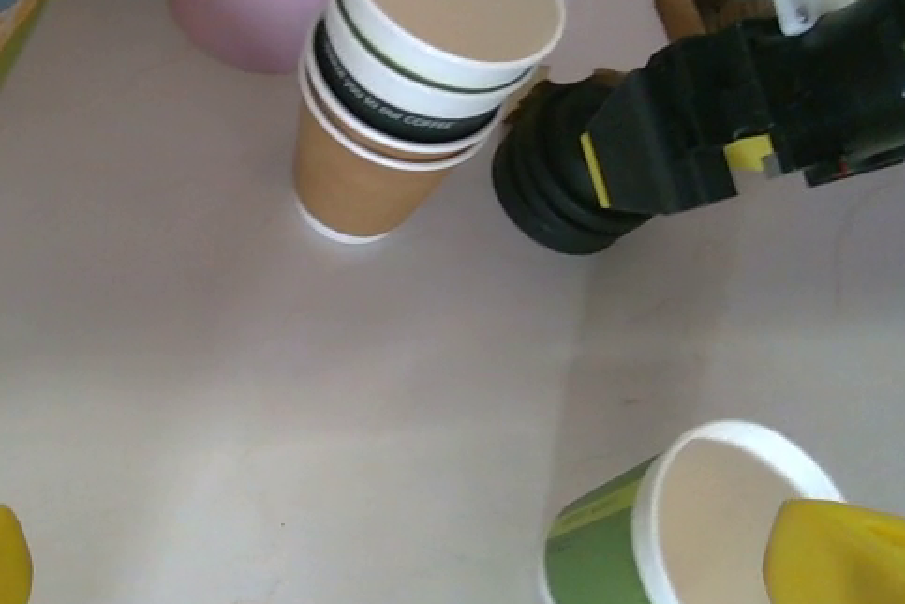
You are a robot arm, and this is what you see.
<question>Which direction, left or right, do you sweep the green cup at (654, 558) to get it closer to the gripper, as the camera sees it?</question>
<answer>left</answer>
<question>To centre the green cup at (654, 558) in the next shot, should the wrist yaw right or left?</question>
<answer>right</answer>
